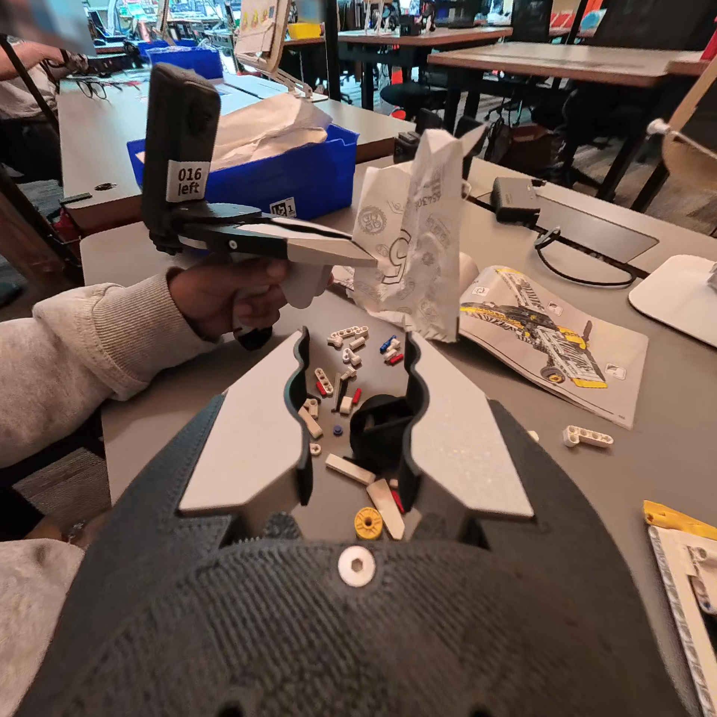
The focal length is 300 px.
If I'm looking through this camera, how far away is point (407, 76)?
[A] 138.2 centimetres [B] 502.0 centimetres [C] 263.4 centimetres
C
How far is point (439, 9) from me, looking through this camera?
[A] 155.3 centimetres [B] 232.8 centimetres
B
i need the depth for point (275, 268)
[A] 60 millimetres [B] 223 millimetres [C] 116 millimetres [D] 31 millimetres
B
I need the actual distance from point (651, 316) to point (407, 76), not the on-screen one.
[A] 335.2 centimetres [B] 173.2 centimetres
A
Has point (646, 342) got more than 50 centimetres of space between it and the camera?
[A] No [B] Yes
A
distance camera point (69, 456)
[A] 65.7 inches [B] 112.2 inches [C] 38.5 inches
C
